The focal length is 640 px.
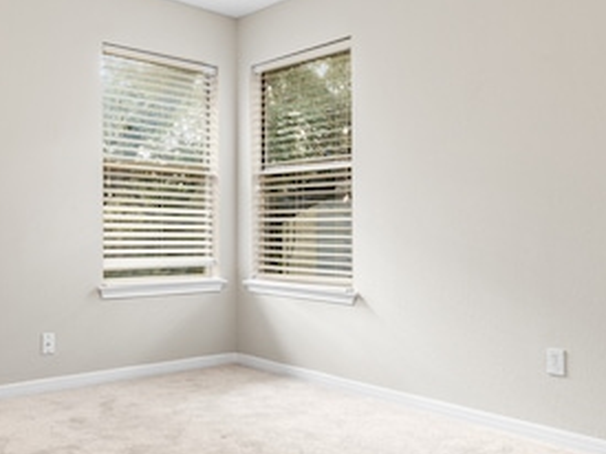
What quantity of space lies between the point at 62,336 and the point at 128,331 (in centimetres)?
47

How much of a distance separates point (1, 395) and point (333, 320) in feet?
6.74

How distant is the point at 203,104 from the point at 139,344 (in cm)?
179

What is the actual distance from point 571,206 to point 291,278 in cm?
194

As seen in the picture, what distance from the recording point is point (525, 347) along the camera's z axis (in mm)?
3294

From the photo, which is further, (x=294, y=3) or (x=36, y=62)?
(x=294, y=3)

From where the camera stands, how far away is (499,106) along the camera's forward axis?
3418 mm

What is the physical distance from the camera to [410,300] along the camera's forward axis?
148 inches

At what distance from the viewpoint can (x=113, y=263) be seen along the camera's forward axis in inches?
161

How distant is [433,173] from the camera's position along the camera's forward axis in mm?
3688

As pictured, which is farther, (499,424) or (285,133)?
(285,133)

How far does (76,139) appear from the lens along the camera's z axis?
389 cm

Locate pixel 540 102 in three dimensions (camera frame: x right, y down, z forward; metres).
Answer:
(1.11, -0.59, 3.27)

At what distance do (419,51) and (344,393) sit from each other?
206 centimetres

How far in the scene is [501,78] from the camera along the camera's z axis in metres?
3.41

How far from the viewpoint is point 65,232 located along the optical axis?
3818 mm

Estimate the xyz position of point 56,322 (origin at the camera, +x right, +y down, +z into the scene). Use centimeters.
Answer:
(-152, 59, 375)

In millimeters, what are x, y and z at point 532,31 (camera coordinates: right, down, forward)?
(1081, -940, 3303)

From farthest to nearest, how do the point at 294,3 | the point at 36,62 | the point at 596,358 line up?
the point at 294,3 > the point at 36,62 > the point at 596,358

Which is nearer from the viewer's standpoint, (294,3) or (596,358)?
(596,358)

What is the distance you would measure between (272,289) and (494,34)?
2.14 m

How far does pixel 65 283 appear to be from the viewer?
3.80m

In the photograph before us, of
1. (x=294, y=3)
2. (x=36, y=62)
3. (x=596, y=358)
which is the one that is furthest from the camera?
(x=294, y=3)
